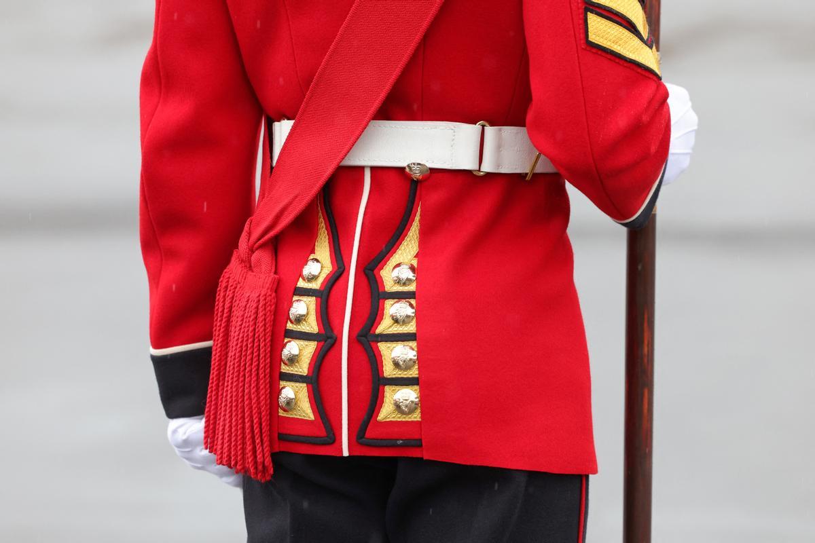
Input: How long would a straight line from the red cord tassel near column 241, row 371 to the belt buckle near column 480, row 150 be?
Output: Somewhere around 32 cm.
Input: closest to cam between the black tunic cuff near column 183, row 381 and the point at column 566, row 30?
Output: Going with the point at column 566, row 30.
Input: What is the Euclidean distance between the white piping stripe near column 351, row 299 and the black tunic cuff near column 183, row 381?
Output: 29 cm or so.
